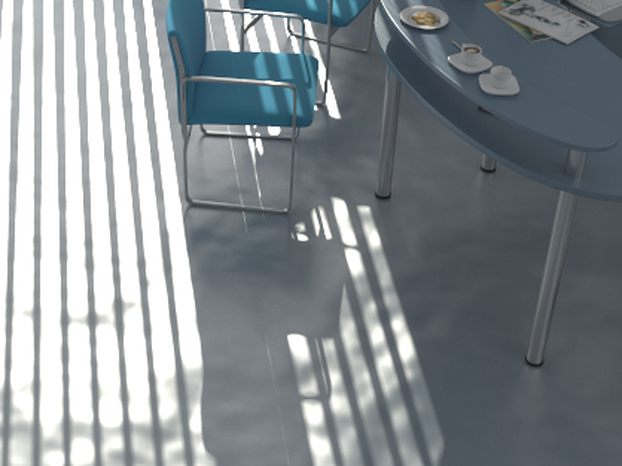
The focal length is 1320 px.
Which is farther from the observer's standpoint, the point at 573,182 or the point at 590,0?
the point at 590,0

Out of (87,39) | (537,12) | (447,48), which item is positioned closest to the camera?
(447,48)

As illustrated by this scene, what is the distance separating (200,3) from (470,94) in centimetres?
143

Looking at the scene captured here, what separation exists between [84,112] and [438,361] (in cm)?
198

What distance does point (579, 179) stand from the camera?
3906 millimetres

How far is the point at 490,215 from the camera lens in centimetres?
506

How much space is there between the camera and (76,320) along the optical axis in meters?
4.45

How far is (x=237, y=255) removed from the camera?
15.7 feet

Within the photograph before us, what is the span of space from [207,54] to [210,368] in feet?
4.64

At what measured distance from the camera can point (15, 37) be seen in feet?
19.6

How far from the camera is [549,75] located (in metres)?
4.40

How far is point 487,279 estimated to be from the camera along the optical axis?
4736 mm

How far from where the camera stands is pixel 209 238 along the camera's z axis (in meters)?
4.85

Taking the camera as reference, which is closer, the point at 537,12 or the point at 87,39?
the point at 537,12

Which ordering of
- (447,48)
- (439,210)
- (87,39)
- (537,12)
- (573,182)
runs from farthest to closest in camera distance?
(87,39) > (439,210) > (537,12) > (447,48) > (573,182)

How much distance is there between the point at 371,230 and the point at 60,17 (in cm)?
204

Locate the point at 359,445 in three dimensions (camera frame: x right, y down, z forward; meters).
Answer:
(0.15, 0.66, 4.03)

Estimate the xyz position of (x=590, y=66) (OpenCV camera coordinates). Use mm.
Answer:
(941, -560, 4466)

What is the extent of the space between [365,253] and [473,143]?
2.94ft

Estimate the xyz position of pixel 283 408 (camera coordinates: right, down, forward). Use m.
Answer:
(-0.09, 0.55, 4.15)

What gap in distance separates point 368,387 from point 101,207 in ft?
4.40

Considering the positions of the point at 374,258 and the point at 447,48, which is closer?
the point at 447,48

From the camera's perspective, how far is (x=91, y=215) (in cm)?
493
